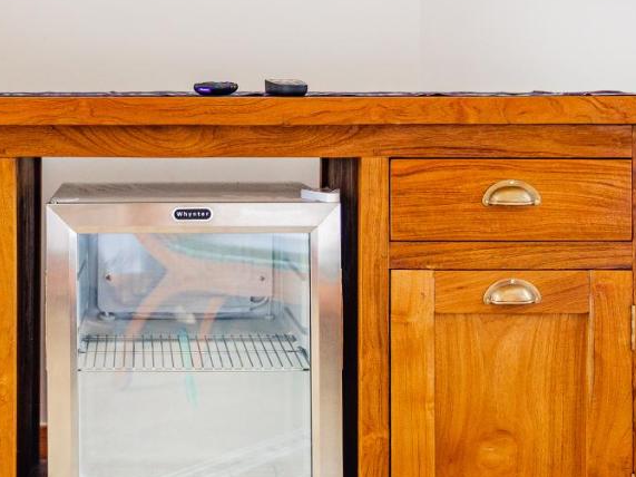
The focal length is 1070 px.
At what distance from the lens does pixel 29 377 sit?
79.9 inches

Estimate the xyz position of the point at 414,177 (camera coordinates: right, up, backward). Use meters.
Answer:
(0.14, 0.09, -1.67)

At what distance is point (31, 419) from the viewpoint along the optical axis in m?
2.08

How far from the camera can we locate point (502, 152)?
5.52 feet

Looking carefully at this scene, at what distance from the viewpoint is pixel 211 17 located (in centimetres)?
250

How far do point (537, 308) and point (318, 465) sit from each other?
415mm

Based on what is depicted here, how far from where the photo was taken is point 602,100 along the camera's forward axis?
1672 mm

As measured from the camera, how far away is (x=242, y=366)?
67.1 inches

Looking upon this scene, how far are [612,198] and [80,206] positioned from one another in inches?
31.7

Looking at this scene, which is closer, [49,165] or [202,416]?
[202,416]

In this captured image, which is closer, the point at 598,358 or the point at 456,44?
the point at 598,358

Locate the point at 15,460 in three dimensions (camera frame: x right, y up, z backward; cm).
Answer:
(-47, -35, -161)

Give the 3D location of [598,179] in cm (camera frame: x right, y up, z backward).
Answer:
(42, 9, -170)

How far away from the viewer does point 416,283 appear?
5.49 feet

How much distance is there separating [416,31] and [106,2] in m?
0.72

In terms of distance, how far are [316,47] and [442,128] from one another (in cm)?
92

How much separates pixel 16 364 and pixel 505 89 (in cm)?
129

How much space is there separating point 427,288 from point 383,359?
5.0 inches

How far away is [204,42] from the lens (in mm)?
2502

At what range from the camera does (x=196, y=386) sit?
169 centimetres

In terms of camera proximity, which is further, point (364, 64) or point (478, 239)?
point (364, 64)
